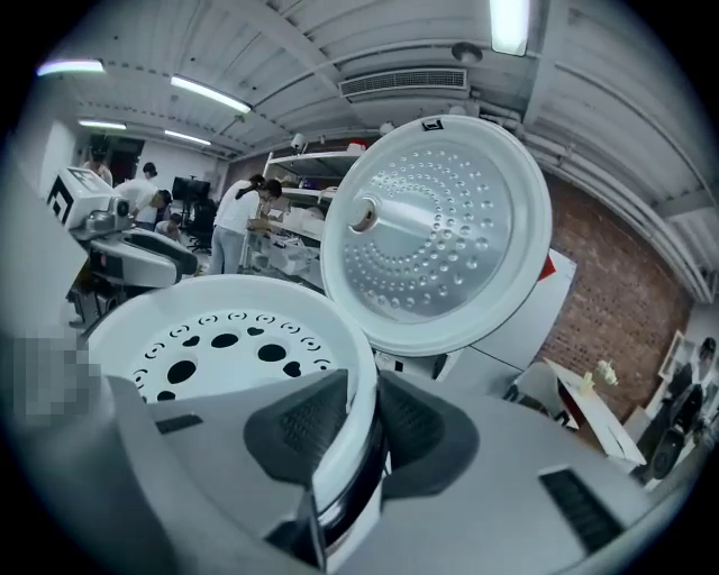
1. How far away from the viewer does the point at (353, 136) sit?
~192.7cm
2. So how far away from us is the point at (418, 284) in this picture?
~16.6cm
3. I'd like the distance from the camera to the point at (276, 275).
~184.9cm
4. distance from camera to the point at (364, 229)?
~22.1cm
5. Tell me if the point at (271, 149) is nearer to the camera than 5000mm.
Yes
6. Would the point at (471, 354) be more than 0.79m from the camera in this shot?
Yes
